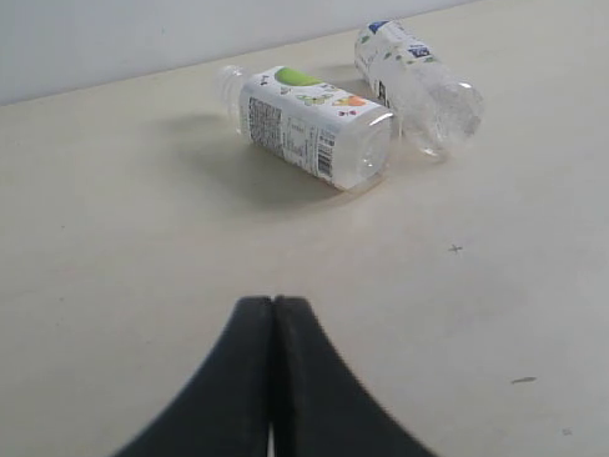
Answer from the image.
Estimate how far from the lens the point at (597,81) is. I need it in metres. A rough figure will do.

0.62 metres

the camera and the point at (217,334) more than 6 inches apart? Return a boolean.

true

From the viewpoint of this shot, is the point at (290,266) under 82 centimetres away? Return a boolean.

true

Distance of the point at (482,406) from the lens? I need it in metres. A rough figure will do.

0.33 metres

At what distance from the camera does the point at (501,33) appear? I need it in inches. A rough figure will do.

29 inches

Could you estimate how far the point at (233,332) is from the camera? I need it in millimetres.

100 millimetres

